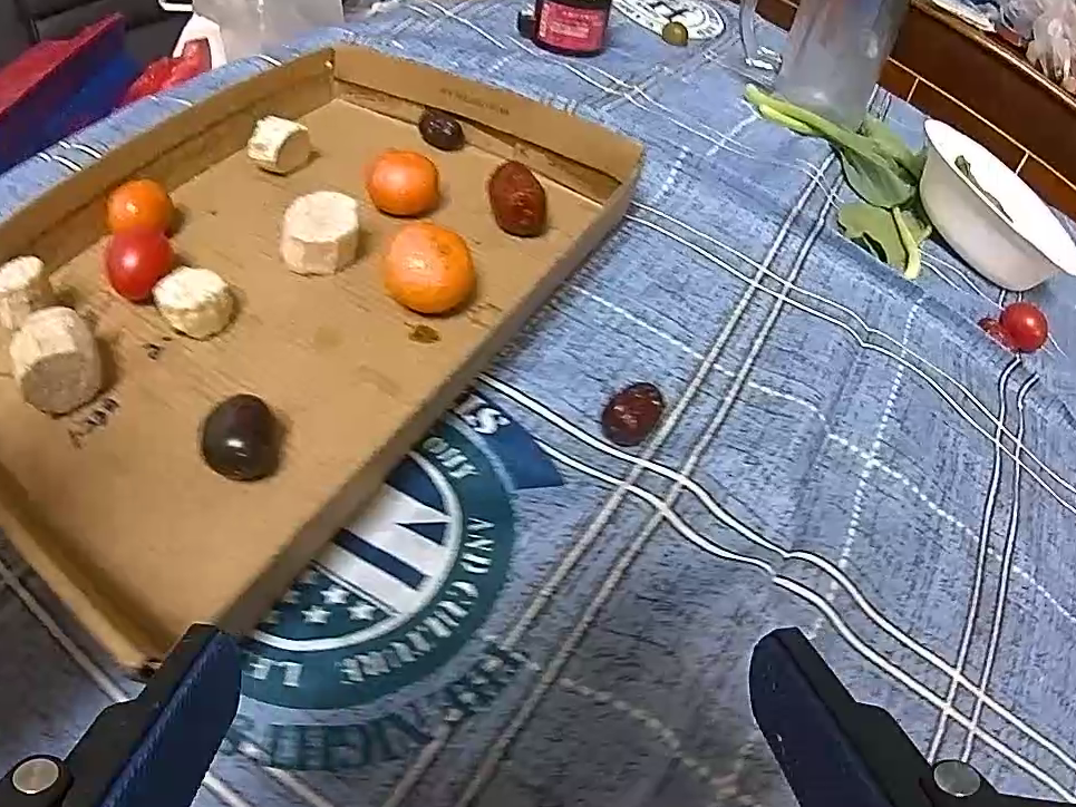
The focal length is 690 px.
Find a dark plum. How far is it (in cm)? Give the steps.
Position in the image: (243, 436)
Edges: (241, 394), (241, 482)
Size in the image = 482 − 394 = 88 px
Actual size ≈ 2.8 cm
Depth = focal length × actual size / size in the image = 690 × 2.8 / 88 = 22.0 cm
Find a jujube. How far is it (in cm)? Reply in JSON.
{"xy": [633, 414], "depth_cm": 23.9}
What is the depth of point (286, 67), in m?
0.331
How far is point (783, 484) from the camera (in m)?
0.243
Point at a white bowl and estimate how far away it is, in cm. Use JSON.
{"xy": [1001, 219], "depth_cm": 31.3}
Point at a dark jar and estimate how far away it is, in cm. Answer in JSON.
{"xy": [572, 12], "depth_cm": 43.2}
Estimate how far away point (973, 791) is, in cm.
6.0
